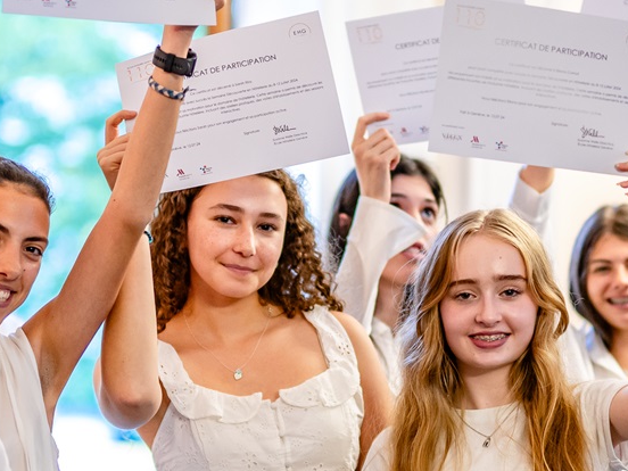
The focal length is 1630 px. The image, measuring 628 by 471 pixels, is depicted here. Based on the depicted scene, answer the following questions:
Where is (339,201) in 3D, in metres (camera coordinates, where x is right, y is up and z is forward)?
(0.05, 0.07, 3.40)

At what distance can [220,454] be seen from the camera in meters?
2.45

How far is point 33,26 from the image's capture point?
18.1 ft

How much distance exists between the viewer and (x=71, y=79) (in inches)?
218

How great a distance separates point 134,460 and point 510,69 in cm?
312

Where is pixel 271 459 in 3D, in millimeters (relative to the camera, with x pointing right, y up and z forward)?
(-65, -340, 2466)

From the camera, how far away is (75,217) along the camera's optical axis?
556cm

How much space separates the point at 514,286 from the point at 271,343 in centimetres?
44

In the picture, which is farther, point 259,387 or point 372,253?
point 372,253

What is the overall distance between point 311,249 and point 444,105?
0.41 metres

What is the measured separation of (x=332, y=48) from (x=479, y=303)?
9.02ft

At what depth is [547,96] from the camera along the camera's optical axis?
2.48 m

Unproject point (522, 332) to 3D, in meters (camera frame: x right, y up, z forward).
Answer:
(0.31, -0.15, 2.42)

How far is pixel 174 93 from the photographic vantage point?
232 centimetres

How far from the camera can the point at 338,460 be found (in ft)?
8.27

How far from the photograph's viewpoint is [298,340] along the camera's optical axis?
2.65 m

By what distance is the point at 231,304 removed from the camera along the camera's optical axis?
268cm

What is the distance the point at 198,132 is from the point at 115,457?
294 centimetres

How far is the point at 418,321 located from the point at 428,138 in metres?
0.42
